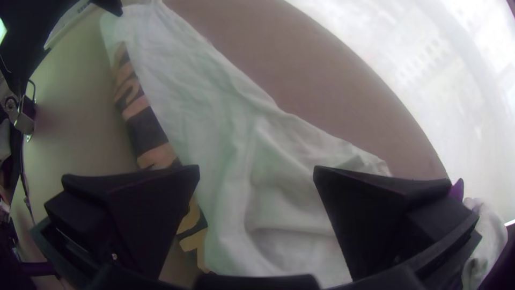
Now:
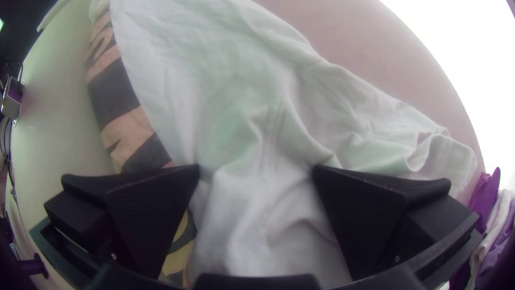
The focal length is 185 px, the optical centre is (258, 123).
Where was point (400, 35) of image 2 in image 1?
[353, 91]
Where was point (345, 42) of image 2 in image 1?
[304, 108]
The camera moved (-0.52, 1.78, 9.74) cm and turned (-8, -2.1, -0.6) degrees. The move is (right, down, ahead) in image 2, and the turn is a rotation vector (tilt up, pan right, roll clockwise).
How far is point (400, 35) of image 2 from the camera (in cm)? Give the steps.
Same point in image 1: (353, 91)
Lens distortion: too large to triangulate
Depth by eye ≈ 14.9 cm
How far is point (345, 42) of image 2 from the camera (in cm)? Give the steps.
Same point in image 1: (304, 108)
Lens distortion: too large to triangulate
Depth by eye ≈ 13.4 cm
